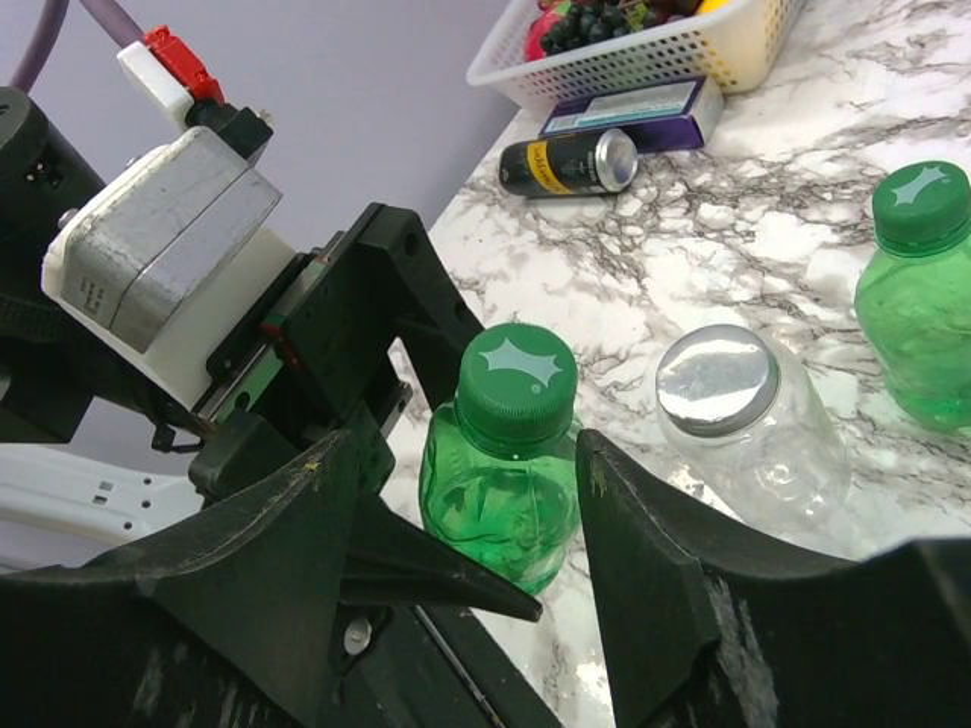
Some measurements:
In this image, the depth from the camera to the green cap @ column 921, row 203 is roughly 21 centimetres.
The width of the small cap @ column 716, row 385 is 5 centimetres.
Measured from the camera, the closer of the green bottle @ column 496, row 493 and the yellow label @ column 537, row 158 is the green bottle.
